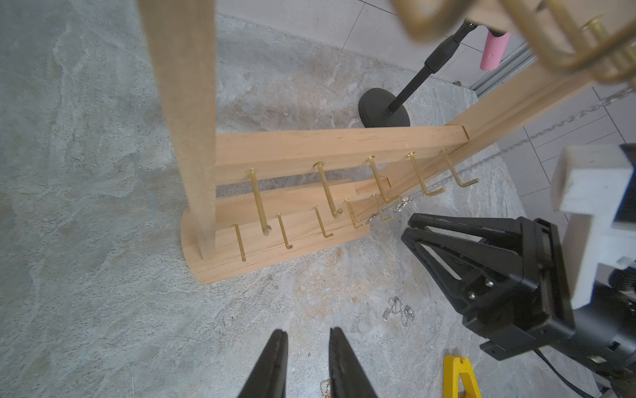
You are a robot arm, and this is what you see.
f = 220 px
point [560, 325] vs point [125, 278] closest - point [560, 325]
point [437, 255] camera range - 0.210 metres
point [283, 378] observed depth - 0.080 metres
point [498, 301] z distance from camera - 0.173 metres
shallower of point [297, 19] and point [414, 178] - point [414, 178]
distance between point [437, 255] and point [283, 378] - 0.185 metres
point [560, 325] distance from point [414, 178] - 0.143 metres
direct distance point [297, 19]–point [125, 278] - 0.457 metres
